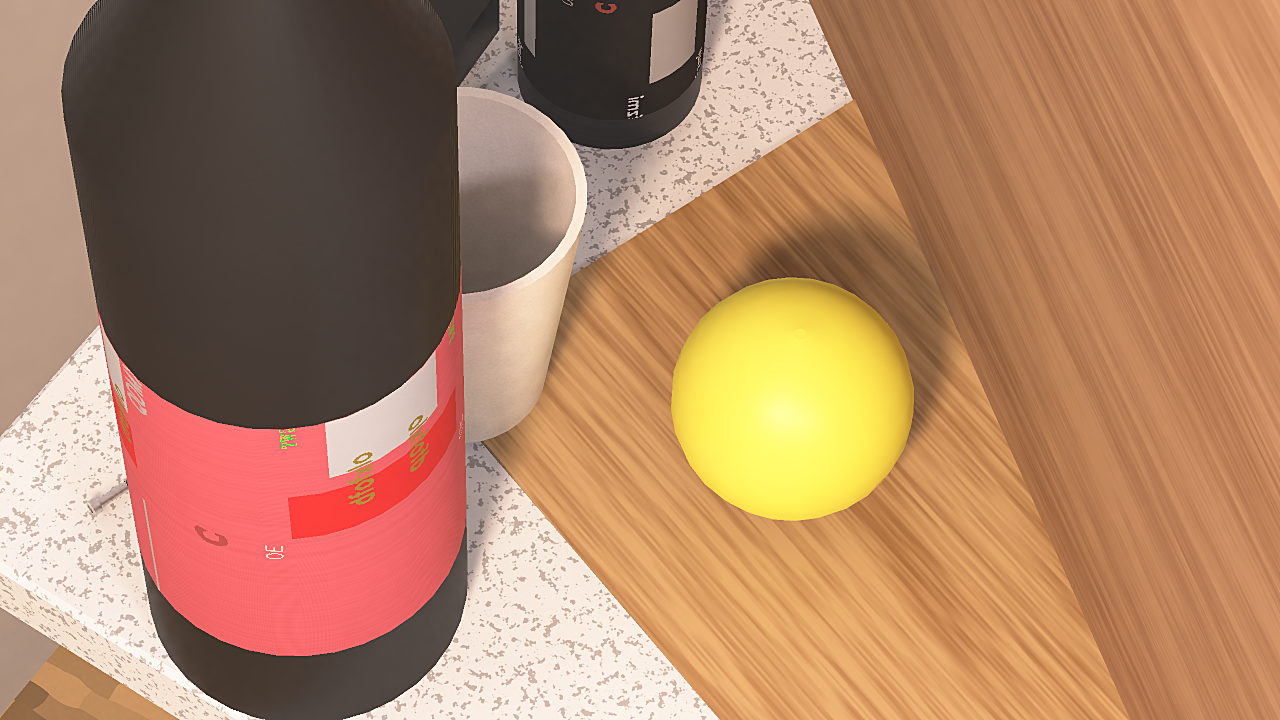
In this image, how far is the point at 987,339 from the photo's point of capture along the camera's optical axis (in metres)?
1.05

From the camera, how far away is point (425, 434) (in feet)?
2.99

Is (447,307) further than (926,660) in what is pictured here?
No

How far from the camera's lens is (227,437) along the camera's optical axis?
34.64 inches

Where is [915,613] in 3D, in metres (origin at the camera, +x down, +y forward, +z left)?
(0.070, 1.027, -0.076)

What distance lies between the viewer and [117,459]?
104.8 cm

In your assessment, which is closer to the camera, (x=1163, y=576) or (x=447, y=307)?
(x=447, y=307)

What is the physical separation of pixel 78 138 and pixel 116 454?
0.24 metres

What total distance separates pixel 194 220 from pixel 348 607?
177mm

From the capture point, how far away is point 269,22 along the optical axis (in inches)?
30.83

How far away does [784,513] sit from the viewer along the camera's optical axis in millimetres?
1012

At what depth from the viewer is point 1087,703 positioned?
3.326 ft

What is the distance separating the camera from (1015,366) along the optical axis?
1.03 meters

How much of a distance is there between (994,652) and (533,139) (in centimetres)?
18.9

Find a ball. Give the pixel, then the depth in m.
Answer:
[792,399], 0.990 m

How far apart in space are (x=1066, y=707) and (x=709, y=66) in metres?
0.23

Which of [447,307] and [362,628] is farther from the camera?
[362,628]

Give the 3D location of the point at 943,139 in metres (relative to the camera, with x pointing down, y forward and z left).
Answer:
(-0.062, 1.040, -0.085)
